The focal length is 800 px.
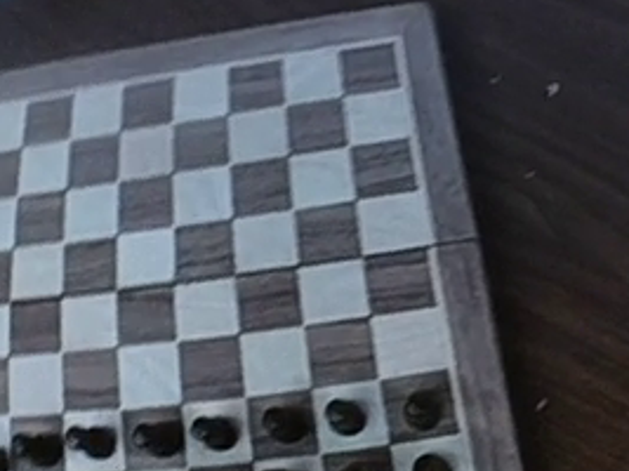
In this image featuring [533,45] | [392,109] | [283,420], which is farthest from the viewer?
[533,45]

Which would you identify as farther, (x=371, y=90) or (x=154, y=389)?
(x=371, y=90)

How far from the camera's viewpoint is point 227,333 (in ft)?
1.22

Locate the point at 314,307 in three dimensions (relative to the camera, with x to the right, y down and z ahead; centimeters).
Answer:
(0.0, 3.3, 37.0)

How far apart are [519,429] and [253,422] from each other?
12.1 cm

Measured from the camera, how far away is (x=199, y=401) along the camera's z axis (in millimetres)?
363

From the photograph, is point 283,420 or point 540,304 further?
point 540,304

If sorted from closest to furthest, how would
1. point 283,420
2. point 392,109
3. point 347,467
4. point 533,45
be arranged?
1. point 347,467
2. point 283,420
3. point 392,109
4. point 533,45

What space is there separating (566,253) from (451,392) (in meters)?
0.10

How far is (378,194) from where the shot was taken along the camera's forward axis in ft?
1.26

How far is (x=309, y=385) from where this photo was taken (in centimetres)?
35.7

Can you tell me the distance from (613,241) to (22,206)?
1.020 ft

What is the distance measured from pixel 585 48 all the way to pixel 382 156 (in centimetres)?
13.9

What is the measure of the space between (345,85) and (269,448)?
0.19 meters

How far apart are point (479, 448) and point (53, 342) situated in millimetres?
209

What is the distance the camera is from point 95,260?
39.9cm

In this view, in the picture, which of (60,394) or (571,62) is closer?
(60,394)

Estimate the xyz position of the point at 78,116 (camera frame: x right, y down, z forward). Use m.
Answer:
(-0.133, -0.063, 0.433)

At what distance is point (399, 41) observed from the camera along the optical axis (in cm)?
41.6

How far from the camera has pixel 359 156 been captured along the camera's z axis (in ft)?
1.29

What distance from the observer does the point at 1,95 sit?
449mm

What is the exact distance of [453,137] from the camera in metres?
0.39

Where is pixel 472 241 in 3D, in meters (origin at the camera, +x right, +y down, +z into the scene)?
(0.073, 0.003, 0.368)
